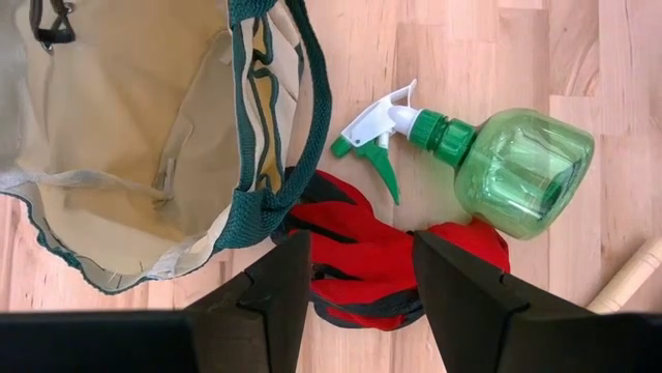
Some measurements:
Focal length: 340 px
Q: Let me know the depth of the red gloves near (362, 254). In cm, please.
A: 23.0 centimetres
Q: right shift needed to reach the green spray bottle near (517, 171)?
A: yes
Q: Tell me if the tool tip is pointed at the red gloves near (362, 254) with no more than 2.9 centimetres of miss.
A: no
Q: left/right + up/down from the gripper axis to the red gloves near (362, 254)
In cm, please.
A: right 0.9 centimetres and down 6.4 centimetres
